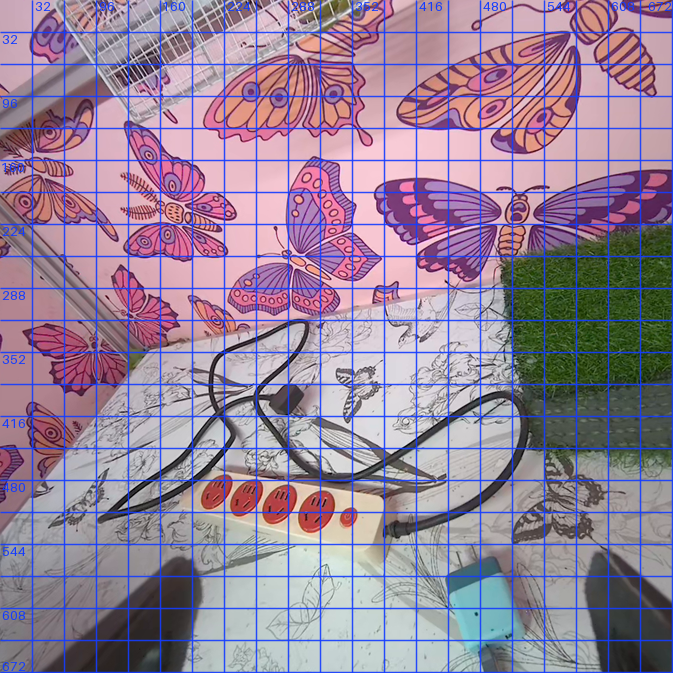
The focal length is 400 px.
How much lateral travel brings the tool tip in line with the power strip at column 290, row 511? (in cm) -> Left: 9.7 cm
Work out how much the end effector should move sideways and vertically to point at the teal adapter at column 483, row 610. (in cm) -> Right: 6.1 cm, then down: 18.0 cm
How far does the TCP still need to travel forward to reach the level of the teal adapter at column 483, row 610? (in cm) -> 10.8 cm
